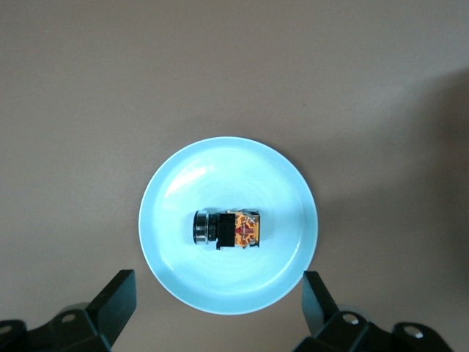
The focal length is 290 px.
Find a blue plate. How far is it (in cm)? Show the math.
Location: (172, 219)
Opposite edges: (138, 226), (317, 226)
Size in pixels = 317 − 138 = 179 px
Real size ≈ 18.6 cm
Distance from the camera = focal length × real size ÷ size in pixels = 290 × 18.6 ÷ 179 = 30.1 cm
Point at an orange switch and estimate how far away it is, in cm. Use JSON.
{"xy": [229, 229], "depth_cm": 27.9}
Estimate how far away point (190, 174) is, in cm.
30.1
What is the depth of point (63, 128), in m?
0.316
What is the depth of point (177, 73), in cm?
30.8
